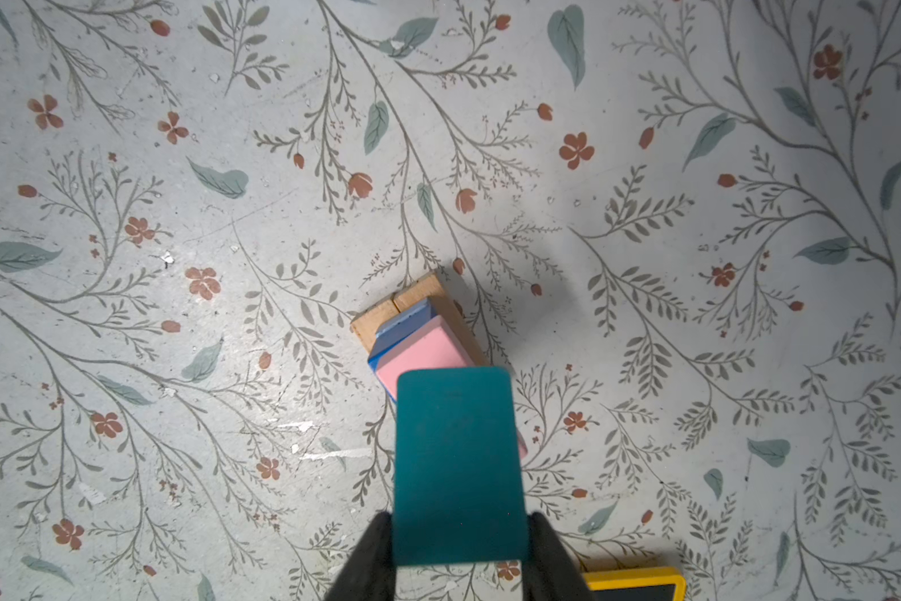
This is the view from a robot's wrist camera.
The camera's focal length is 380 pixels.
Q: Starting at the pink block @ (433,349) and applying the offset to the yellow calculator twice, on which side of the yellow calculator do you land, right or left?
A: right
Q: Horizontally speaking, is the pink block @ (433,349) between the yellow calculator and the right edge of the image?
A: no
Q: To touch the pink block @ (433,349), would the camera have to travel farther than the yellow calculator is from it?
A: no
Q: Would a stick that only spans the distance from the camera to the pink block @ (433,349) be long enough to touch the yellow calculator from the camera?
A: no
